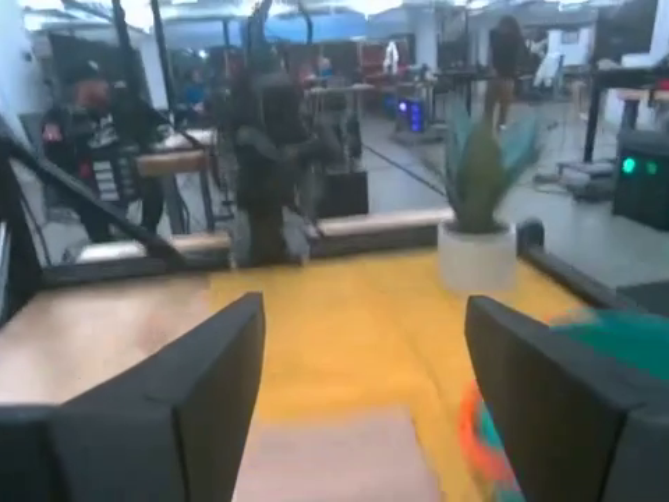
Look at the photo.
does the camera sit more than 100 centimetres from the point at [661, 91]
Yep.
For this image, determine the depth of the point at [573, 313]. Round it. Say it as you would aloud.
Fifty-one centimetres.
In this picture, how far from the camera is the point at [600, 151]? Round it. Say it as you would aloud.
Four hundred six centimetres.
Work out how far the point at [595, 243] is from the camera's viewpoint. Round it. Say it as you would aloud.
Two hundred eighty-seven centimetres.
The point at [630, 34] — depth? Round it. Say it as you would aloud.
Three hundred forty-seven centimetres.
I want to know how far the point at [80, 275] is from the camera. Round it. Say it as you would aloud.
Sixty-seven centimetres.
